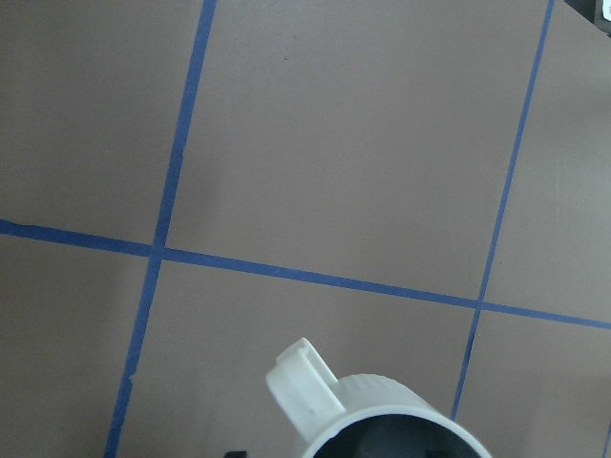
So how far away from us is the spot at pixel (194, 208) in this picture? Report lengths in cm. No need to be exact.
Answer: About 36 centimeters
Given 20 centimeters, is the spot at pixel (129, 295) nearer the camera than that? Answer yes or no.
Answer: No
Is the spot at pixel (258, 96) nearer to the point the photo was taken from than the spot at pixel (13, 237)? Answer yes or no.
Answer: No
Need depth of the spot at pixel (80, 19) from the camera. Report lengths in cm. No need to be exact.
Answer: About 31 centimeters
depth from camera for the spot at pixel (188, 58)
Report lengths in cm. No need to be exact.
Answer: About 35 centimeters
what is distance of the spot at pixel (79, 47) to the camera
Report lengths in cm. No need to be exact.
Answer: About 31 centimeters
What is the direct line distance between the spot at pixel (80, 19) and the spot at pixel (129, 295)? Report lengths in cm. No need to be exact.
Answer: About 20 centimeters
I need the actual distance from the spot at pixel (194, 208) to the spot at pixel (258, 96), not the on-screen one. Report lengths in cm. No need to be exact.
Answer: About 11 centimeters
